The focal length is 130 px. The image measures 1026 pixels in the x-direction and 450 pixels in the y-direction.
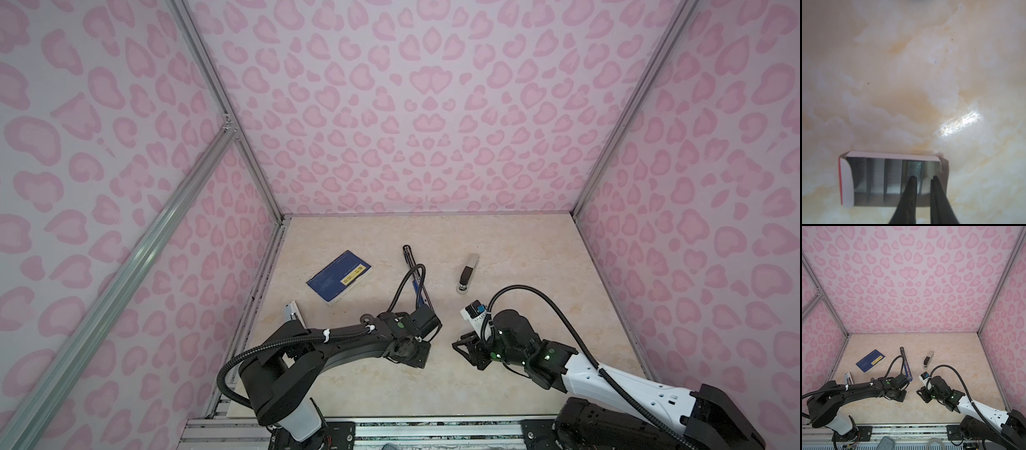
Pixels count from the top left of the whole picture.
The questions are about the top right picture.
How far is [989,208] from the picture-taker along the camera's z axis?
11.7cm

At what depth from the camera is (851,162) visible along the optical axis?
0.092 m

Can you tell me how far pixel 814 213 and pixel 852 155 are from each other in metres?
0.066

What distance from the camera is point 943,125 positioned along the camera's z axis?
96mm

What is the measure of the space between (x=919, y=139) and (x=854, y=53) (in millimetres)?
71

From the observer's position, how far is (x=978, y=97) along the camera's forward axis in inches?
3.63

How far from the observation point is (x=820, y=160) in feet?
0.328

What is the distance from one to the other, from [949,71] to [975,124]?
4.5 cm

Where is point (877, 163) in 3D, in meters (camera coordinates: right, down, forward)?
(-0.027, 0.035, 0.094)

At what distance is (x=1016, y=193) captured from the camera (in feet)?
0.375

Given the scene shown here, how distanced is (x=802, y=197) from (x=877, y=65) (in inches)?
4.51

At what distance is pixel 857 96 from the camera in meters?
0.090

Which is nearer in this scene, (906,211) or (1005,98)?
(906,211)

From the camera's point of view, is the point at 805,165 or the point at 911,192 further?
the point at 805,165

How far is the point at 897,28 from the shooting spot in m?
0.081

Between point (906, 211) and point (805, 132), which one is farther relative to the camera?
point (805, 132)

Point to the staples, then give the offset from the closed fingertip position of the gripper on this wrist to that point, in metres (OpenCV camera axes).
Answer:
(915, 167), offset (-0.005, -0.010, 0.005)

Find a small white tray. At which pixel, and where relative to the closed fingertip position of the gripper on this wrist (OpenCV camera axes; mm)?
(847, 180), offset (-54, -5, -1)

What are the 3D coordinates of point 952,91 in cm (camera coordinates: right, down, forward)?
(2.9, -1.4, 9.1)
